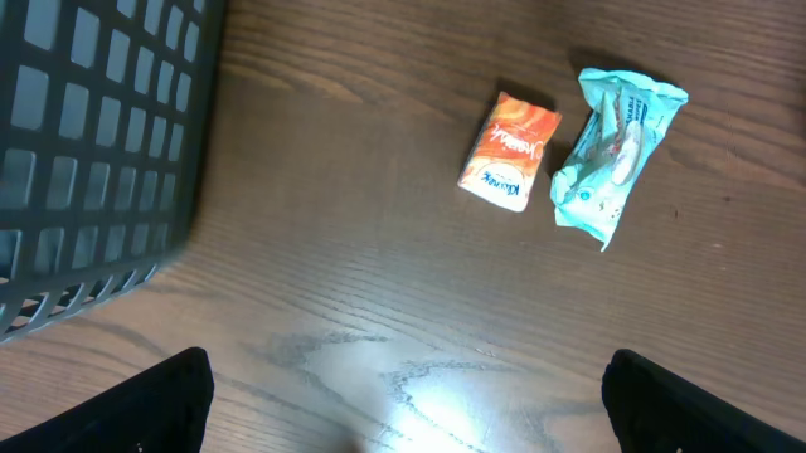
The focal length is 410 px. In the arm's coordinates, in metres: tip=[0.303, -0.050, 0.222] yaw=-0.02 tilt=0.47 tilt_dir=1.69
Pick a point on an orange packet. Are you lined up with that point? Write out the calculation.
Orange packet: at (499, 174)
Going straight down, the gripper lands at: (425, 271)
Error right in the picture ≈ 0.053 m
Error up in the picture ≈ 0.073 m
Picture right, in the arm's axes = (cos(yaw), sin(yaw)) = (cos(-0.02), sin(-0.02)) = (1.000, -0.020)
Picture up, in the arm's axes = (-sin(yaw), cos(yaw)) = (0.020, 1.000)
Move = error right × picture right + error up × picture up = 0.053 × (1.000, -0.020) + 0.073 × (0.020, 1.000) = (0.054, 0.072) m
Goal = tip + move = (0.303, -0.050) + (0.054, 0.072) = (0.357, 0.022) m
Distance to move = √(0.054² + 0.072²) = 0.090 m
Lined up (within 0.02 m)? 0.090 ≥ 0.02, so no
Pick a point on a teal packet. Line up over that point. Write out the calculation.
Teal packet: at (636, 102)
Going straight down, the gripper lands at: (425, 271)
Error right in the picture ≈ 0.141 m
Error up in the picture ≈ 0.120 m
Picture right, in the arm's axes = (cos(yaw), sin(yaw)) = (cos(-0.02), sin(-0.02)) = (1.000, -0.020)
Picture up, in the arm's axes = (-sin(yaw), cos(yaw)) = (0.020, 1.000)
Move = error right × picture right + error up × picture up = 0.141 × (1.000, -0.020) + 0.120 × (0.020, 1.000) = (0.143, 0.117) m
Goal = tip + move = (0.303, -0.050) + (0.143, 0.117) = (0.446, 0.067) m
Distance to move = √(0.143² + 0.117²) = 0.185 m
Already lined up (within 0.02 m)? 0.185 ≥ 0.02, so no
